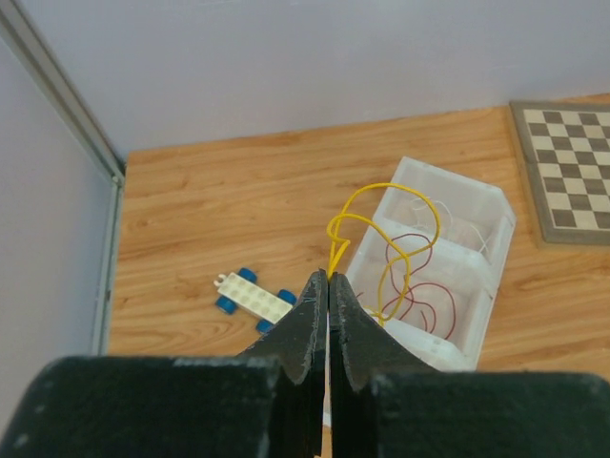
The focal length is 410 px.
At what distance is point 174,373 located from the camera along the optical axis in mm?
34

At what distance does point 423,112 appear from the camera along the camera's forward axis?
2.364ft

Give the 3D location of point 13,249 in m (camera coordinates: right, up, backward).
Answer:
(-0.313, -0.022, -0.462)

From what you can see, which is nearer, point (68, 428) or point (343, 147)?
point (68, 428)

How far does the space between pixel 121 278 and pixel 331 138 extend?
1.291ft

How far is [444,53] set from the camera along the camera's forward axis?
625mm

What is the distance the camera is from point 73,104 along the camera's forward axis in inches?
24.02

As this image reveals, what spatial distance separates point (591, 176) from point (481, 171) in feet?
0.54

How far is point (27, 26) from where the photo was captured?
1.705 ft

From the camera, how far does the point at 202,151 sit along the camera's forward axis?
70.9 centimetres

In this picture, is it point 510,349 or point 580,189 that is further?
point 580,189

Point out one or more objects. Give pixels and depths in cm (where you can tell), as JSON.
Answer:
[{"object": "yellow cable", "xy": [385, 187]}, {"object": "bin", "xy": [495, 277], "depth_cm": 51.3}]

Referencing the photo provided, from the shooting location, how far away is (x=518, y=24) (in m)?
0.59

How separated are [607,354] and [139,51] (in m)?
0.73

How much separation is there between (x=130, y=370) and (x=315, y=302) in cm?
7.7

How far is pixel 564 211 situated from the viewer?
57.9 cm

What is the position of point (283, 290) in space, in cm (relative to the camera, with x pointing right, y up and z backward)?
(-2.7, -8.1, -54.7)

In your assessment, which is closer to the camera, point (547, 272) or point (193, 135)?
point (547, 272)
